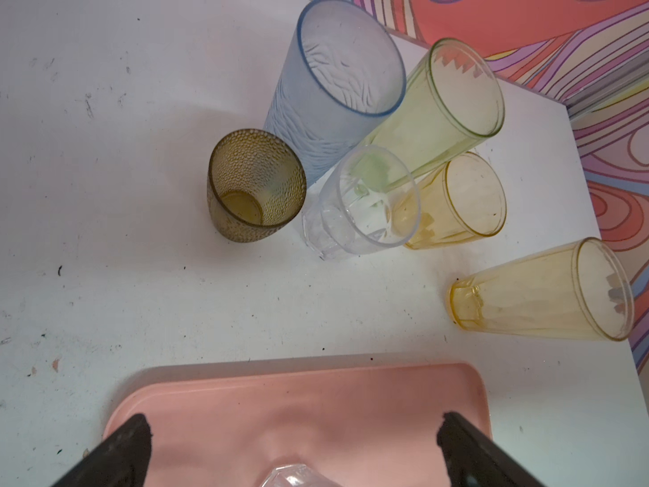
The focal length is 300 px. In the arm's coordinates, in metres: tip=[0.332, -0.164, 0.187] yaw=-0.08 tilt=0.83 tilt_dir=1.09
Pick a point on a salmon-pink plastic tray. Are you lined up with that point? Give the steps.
Salmon-pink plastic tray: at (353, 421)
Spot straight below the gripper: (210, 386)
Offset right in the picture ~ 0.135 m
Offset up in the picture ~ -0.035 m
Picture right, in the arm's axes = (cos(yaw), sin(yaw)) = (cos(-0.08), sin(-0.08)) = (0.997, -0.080)
Picture up, in the arm's axes = (-sin(yaw), cos(yaw)) = (0.080, 0.997)
Move = offset right * picture right + offset up * picture up = 0.135 * (0.997, -0.080) + (-0.035) * (0.080, 0.997) = (0.132, -0.046) m
New position = tip + move = (0.332, -0.164) + (0.132, -0.046) = (0.464, -0.210) m
Length of the move = sqrt(0.132**2 + (-0.046)**2) = 0.140 m
Lined up (within 0.02 m)? 0.140 >= 0.02, so no
